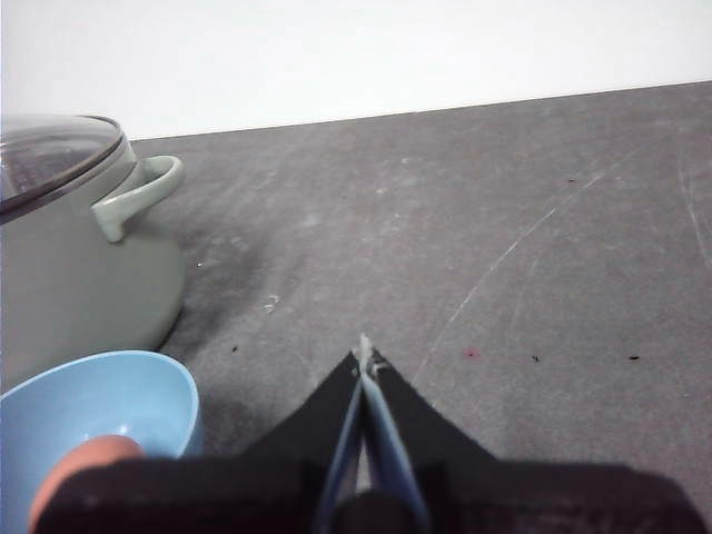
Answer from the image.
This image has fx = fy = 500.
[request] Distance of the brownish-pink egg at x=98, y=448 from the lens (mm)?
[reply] ~234 mm
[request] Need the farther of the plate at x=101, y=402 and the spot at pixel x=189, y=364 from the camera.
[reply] the spot at pixel x=189, y=364
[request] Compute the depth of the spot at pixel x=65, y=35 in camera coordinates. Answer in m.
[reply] ~0.757 m
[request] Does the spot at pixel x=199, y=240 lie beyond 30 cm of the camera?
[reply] yes
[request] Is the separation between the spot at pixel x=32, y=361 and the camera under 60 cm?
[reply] yes
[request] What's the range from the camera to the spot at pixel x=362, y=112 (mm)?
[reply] ~768 mm
